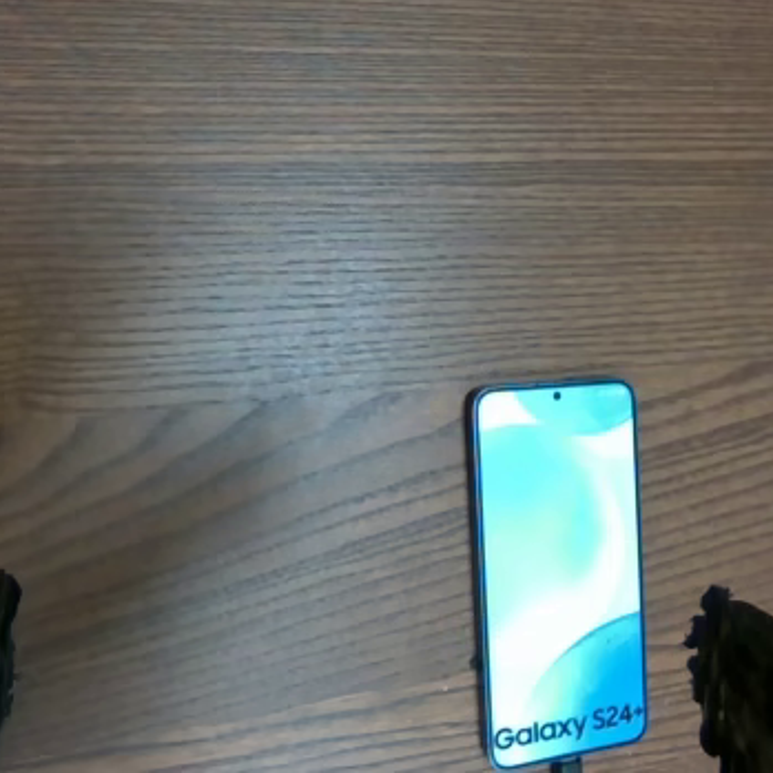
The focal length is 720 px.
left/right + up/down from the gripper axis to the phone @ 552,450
79 mm right; 86 mm down
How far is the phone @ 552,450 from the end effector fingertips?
217 mm
